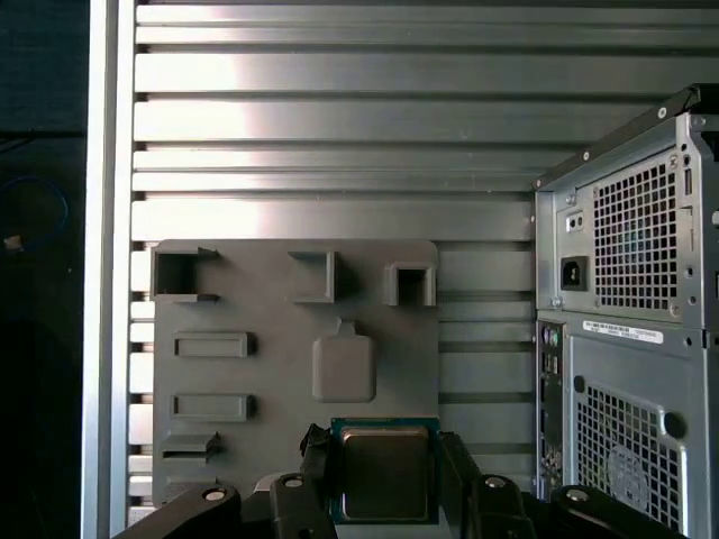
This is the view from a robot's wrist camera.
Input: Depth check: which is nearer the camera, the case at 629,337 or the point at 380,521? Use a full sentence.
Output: Of the point at 380,521 and the case at 629,337, the one nearer the lens is the point at 380,521.
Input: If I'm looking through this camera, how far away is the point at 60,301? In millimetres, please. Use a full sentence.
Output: The photo places the point at 60,301 at a depth of 1194 mm.
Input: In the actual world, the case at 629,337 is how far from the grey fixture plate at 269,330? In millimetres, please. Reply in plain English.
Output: Straight-line distance, the case at 629,337 to the grey fixture plate at 269,330: 237 mm.
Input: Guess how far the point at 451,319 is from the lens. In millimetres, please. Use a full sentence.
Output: By my estimate, the point at 451,319 is 348 mm from the camera.
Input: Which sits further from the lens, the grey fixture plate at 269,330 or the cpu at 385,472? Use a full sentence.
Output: Of the two, the cpu at 385,472 and the grey fixture plate at 269,330, the farther is the grey fixture plate.
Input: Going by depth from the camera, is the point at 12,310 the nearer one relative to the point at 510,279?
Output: no
